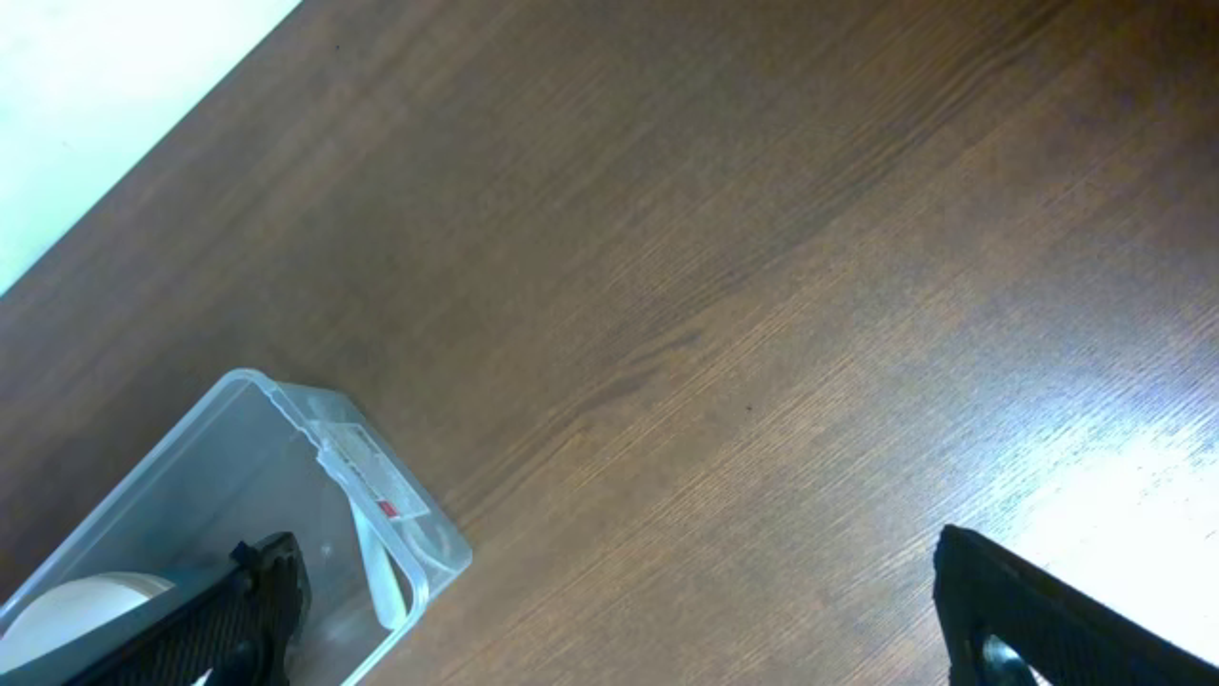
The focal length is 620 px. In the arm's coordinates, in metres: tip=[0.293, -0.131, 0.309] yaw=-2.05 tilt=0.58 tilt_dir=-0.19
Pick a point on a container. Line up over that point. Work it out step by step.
Container: pixel (273, 464)
Where the gripper would land: (695, 454)
Offset right in the image ~ -0.314 m
Offset up in the image ~ -0.016 m
Image right, in the arm's axes = (cos(yaw), sin(yaw)) = (cos(-2.05), sin(-2.05)) = (-0.461, -0.887)
Image up, in the arm's axes = (-sin(yaw), cos(yaw)) = (0.887, -0.461)
Move = offset right * image right + offset up * image up = -0.314 * (-0.461, -0.887) + (-0.016) * (0.887, -0.461) = (0.131, 0.286) m
Target = tip + move = (0.293, -0.131) + (0.131, 0.286) = (0.424, 0.155) m
Length of the move = sqrt(0.131**2 + 0.286**2) = 0.315 m
Lined up before the move (within 0.02 m)? 0.315 >= 0.02, so no
